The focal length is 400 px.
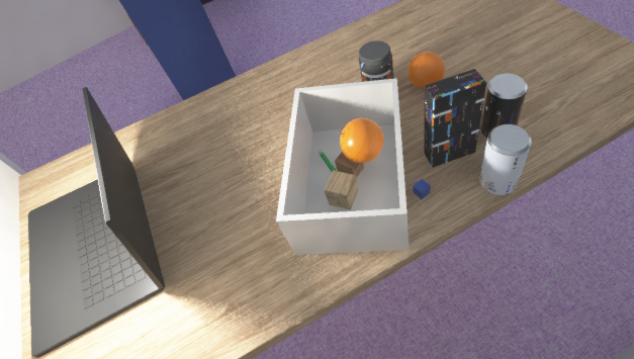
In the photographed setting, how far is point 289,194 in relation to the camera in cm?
67.5

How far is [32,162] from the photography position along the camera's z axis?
225.7 centimetres

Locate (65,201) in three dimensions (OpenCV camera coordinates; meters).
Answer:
(-0.532, 0.047, 0.903)

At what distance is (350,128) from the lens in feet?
2.338

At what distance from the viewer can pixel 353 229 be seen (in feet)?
2.075

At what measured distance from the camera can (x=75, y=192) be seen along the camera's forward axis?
0.913m

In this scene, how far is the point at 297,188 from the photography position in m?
0.728

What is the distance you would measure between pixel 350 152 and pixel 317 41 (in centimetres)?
48.9

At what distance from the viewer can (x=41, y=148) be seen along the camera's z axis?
2.313 m

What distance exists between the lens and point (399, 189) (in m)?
0.612

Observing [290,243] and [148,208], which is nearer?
[290,243]

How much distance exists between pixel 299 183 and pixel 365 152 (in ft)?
0.443

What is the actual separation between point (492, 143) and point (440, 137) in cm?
10.1

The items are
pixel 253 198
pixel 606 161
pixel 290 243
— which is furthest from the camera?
pixel 606 161

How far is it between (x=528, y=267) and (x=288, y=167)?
1.093m

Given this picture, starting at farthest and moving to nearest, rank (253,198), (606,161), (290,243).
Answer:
(606,161)
(253,198)
(290,243)

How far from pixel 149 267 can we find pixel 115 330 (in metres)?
0.135

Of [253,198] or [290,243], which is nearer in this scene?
[290,243]

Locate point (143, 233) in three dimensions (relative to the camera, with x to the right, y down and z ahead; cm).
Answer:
(-30.7, 9.5, 74.3)

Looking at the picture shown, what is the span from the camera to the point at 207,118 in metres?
0.986

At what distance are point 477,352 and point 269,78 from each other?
104.7cm

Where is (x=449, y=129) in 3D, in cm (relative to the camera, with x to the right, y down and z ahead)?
(23.3, -8.7, 69.2)
